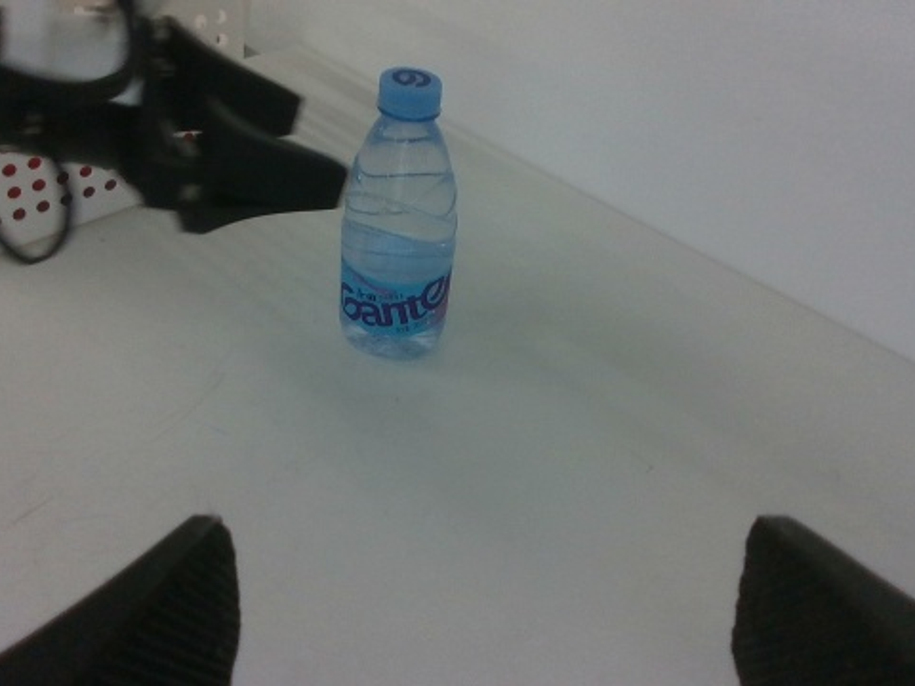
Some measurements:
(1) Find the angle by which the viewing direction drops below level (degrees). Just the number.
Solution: 41
